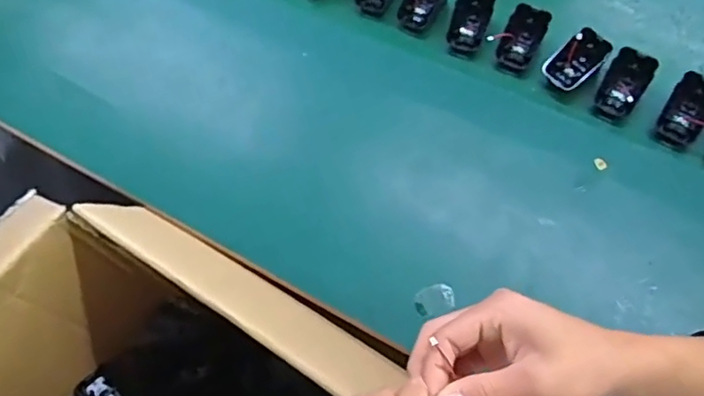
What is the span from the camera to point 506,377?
1.084 feet

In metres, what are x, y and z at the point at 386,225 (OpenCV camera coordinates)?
(0.042, 0.032, 0.671)

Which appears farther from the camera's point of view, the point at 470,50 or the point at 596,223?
the point at 470,50

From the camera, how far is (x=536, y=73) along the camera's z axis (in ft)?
2.09

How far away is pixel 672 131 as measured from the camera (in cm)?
59.1

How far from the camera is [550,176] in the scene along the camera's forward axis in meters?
0.60

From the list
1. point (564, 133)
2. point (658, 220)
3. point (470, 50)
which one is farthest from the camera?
point (470, 50)

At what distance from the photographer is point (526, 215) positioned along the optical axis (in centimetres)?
58.8

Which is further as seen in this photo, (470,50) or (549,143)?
(470,50)

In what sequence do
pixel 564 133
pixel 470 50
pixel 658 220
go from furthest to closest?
pixel 470 50 > pixel 564 133 > pixel 658 220

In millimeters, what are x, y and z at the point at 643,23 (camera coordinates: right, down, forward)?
(344, -206, 667)

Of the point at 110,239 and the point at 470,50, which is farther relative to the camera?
the point at 470,50

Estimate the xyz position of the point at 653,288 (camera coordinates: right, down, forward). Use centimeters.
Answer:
(28.3, 8.4, 52.6)

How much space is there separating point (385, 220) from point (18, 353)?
0.40 metres

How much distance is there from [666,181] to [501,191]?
0.534 ft

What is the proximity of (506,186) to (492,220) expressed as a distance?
1.50 inches

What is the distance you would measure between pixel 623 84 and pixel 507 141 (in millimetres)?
137

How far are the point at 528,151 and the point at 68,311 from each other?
51.5 cm

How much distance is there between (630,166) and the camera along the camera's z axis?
0.58 m

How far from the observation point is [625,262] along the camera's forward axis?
0.55 m

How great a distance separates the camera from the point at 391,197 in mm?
666

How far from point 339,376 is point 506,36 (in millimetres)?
406

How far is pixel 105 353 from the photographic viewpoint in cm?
74.7
